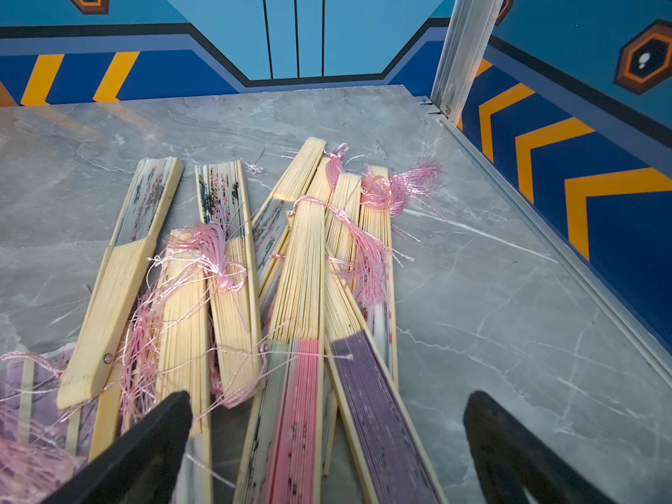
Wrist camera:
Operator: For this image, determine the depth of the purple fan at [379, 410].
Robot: ~139 millimetres.
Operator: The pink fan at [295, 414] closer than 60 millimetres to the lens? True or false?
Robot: False.
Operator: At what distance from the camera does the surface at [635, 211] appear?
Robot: ~256 millimetres.
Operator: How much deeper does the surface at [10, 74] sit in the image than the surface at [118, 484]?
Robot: ~259 millimetres.
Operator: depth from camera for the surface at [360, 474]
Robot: ~128 millimetres.
